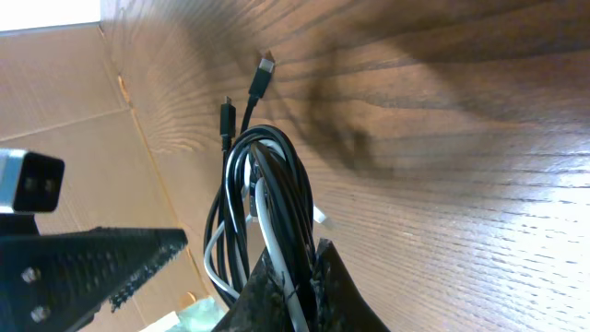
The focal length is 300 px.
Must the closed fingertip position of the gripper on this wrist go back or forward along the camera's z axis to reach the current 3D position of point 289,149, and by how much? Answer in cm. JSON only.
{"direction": "forward", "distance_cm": 1.8}

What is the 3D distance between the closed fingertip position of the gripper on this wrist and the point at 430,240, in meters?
0.082

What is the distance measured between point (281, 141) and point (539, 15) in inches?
3.42

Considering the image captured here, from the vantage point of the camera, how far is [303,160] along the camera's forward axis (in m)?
0.209

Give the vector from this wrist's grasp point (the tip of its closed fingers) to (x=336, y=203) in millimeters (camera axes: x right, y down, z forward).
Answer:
(29, -10, 100)

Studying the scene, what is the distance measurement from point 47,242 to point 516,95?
0.224m

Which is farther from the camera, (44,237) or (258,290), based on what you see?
(44,237)

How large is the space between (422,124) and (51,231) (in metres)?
0.884

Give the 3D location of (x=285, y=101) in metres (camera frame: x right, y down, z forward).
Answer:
(-0.005, -0.042, 0.201)

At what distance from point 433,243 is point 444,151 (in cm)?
4.9

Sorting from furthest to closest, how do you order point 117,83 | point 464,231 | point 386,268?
point 117,83
point 386,268
point 464,231

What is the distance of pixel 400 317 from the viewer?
183 mm

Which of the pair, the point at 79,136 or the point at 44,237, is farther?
the point at 79,136

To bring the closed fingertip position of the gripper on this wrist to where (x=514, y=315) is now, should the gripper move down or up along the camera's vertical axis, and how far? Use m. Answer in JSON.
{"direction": "down", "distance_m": 0.027}

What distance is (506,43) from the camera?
92 millimetres

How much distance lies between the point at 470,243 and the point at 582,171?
0.050 m

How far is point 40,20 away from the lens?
2.189 ft

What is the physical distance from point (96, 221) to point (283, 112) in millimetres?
769

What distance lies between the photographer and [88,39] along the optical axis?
0.746 meters

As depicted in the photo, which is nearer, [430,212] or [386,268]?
[430,212]

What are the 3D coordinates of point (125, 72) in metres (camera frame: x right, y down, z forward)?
(-0.382, -0.212, 0.681)

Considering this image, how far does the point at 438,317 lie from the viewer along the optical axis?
0.157m

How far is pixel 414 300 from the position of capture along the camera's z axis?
0.167 meters

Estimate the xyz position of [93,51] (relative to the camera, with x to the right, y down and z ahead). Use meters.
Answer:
(-0.505, -0.288, 0.753)

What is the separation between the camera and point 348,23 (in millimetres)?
137

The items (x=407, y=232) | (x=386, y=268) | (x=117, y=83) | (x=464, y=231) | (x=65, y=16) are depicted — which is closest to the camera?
(x=464, y=231)

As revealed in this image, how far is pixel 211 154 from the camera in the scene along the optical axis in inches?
14.71
